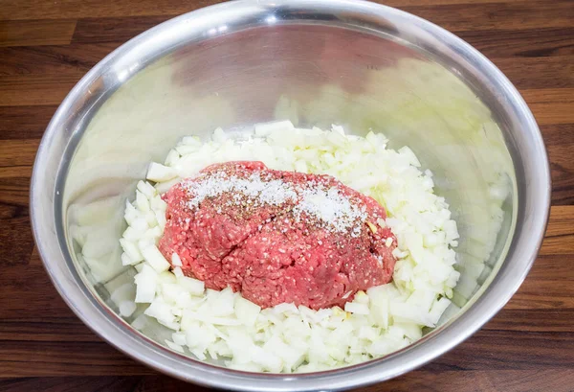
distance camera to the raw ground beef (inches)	19.1
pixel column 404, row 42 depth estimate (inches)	20.4
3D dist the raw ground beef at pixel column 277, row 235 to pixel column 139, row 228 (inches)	3.7
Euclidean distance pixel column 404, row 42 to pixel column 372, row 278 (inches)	5.7
